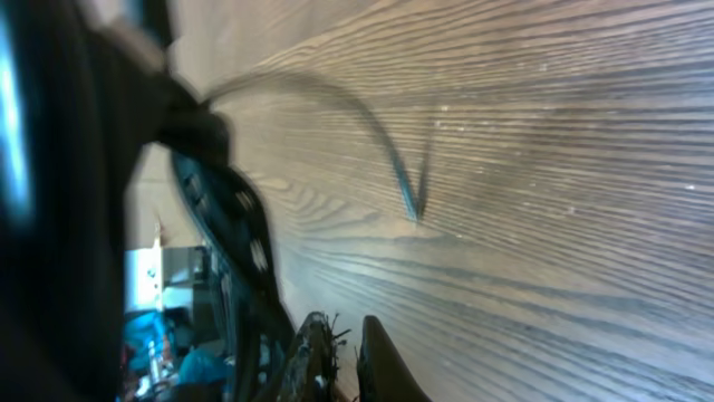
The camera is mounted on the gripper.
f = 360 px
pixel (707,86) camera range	12.6 cm
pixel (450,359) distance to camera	22.9 cm
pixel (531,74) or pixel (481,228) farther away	pixel (481,228)
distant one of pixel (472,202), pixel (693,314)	pixel (472,202)
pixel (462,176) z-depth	21.8 cm
